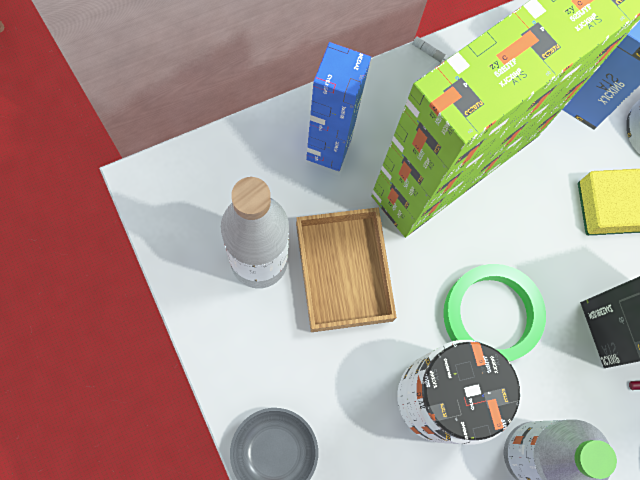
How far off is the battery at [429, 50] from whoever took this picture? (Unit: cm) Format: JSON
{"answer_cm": 87.6}
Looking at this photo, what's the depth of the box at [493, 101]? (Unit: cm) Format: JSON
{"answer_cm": 56.9}
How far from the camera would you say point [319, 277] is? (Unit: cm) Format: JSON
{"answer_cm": 81.4}
